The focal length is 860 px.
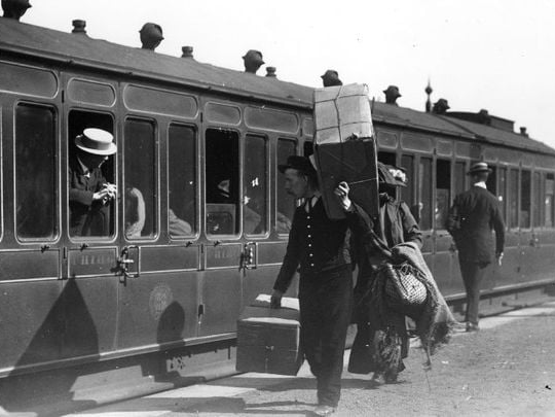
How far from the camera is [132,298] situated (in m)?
6.82

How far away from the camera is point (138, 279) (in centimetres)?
688

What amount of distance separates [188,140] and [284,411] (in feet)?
8.39

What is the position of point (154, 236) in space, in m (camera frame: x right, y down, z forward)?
(-1.02, 0.23, 7.12)

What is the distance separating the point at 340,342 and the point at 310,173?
1270 mm

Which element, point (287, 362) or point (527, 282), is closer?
point (287, 362)

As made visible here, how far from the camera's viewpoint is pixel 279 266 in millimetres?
8579

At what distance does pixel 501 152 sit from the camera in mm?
14241

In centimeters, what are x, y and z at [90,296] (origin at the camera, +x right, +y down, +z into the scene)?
(-139, 65, 642)

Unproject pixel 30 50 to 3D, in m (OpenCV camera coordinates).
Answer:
(-1.72, -1.09, 5.99)

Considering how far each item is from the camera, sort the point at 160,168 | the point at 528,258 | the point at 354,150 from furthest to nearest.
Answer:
the point at 528,258, the point at 160,168, the point at 354,150

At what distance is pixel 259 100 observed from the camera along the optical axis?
8.30 meters

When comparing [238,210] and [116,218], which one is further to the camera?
[238,210]

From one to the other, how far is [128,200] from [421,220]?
5657 millimetres

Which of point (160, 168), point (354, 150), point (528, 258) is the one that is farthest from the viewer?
point (528, 258)

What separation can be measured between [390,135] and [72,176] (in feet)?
17.3

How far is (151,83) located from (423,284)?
2.76 metres

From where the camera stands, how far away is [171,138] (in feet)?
24.1

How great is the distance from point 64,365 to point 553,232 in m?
12.2

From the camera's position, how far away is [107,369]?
671 centimetres

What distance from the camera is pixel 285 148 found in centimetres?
872

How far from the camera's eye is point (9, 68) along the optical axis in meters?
5.88
